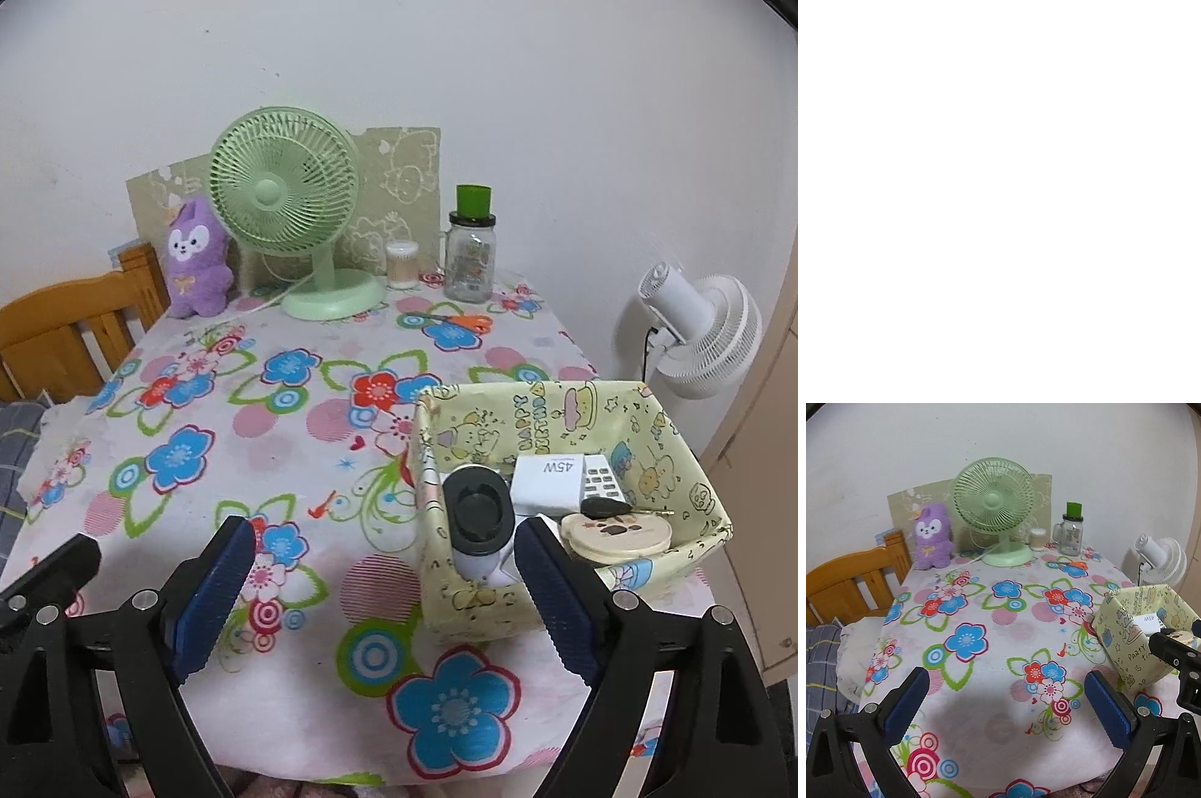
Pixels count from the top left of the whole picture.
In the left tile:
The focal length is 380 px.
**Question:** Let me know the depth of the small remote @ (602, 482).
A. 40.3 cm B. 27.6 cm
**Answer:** B

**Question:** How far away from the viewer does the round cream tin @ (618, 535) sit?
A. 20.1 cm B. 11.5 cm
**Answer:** A

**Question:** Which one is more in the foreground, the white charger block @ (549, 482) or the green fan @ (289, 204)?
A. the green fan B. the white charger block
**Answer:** B

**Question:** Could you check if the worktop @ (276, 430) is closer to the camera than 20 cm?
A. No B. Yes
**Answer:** A

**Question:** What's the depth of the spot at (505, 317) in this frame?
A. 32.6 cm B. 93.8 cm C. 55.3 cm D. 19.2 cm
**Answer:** C

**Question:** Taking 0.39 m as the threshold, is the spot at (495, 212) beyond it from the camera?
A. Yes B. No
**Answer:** A

